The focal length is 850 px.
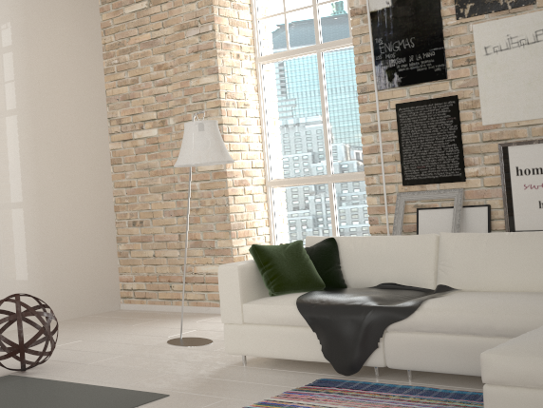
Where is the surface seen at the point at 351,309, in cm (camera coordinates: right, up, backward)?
(45, -62, -522)

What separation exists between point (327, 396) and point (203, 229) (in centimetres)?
389

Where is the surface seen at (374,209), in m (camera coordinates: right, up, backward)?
(0.84, -0.04, -7.47)

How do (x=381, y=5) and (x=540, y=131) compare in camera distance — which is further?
(x=381, y=5)

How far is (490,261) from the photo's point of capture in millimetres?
5559

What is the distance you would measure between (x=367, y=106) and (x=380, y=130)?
0.77 ft

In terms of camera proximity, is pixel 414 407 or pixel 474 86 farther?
pixel 474 86

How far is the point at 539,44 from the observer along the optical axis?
21.8ft

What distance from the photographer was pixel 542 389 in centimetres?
360

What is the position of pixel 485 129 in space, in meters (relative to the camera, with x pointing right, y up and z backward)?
(1.61, 0.58, -6.93)

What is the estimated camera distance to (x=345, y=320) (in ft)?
17.2

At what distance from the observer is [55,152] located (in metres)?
8.48

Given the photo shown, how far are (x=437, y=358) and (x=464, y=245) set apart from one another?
3.23 ft

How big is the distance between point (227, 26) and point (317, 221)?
2.12 m

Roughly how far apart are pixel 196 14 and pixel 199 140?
267cm

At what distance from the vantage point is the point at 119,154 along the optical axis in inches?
357

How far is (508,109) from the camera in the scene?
268 inches

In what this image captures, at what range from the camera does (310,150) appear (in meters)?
8.58

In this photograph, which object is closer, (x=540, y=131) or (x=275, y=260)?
(x=275, y=260)

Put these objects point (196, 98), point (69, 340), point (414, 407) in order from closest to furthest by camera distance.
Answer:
1. point (414, 407)
2. point (69, 340)
3. point (196, 98)

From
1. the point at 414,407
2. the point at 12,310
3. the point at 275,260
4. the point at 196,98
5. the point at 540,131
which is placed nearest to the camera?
the point at 414,407

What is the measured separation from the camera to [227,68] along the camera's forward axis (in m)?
8.41

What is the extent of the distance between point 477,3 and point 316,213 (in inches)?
103
